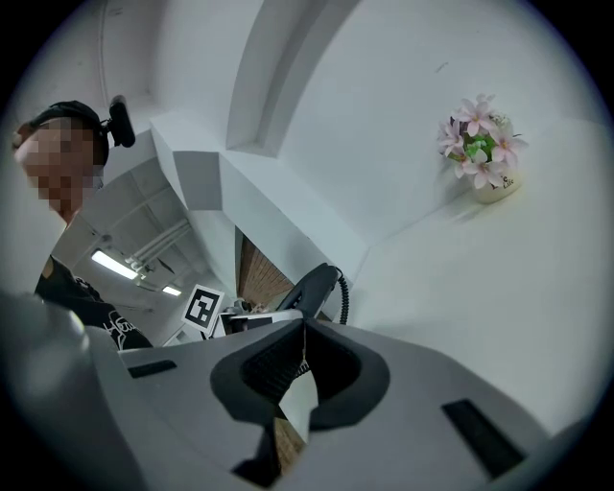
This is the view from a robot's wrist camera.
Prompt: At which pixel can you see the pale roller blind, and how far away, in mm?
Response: I don't see any pale roller blind in this image.

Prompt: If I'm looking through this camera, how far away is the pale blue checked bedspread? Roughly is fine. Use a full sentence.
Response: I'd need a view that shows the pale blue checked bedspread, and this one doesn't.

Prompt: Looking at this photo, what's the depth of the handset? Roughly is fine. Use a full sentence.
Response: The estimated depth of the handset from the camera is 224 mm.

